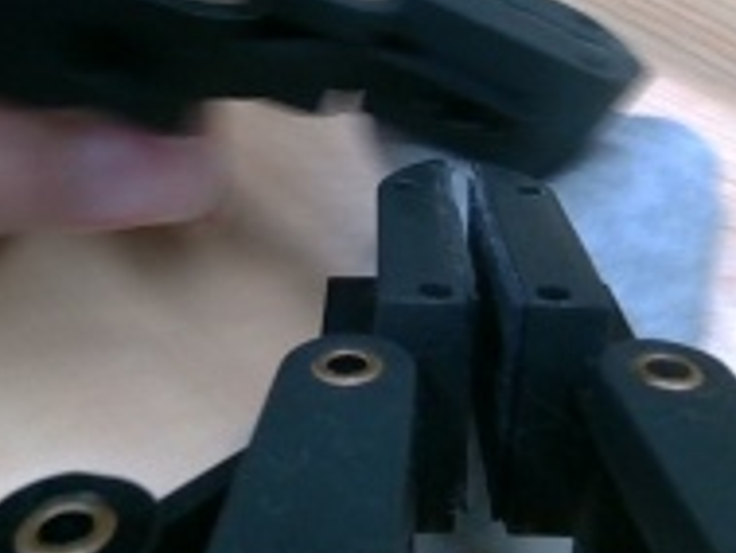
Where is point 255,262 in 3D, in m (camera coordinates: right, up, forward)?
(-0.021, 0.003, 0.162)

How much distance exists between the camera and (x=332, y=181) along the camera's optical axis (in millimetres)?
171

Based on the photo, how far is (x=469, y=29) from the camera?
107 mm

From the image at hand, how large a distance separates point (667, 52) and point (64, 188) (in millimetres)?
129

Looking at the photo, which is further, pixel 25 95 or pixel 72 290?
pixel 72 290

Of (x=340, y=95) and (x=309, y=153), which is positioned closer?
(x=340, y=95)

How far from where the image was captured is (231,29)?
0.101 metres

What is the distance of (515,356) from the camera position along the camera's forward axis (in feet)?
0.241

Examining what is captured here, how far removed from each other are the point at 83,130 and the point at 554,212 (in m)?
0.066

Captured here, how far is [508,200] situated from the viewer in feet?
0.297

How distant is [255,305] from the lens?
0.516 ft

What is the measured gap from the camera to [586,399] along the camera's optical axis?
0.230ft

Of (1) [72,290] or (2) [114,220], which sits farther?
(1) [72,290]

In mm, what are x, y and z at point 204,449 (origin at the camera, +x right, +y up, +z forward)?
(-27, -28, 143)

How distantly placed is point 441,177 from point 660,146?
37 millimetres

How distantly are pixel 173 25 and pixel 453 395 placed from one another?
55mm

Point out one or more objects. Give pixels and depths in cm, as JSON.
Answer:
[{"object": "cloth", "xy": [652, 196], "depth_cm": 11.3}]

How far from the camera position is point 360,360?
6.9 cm
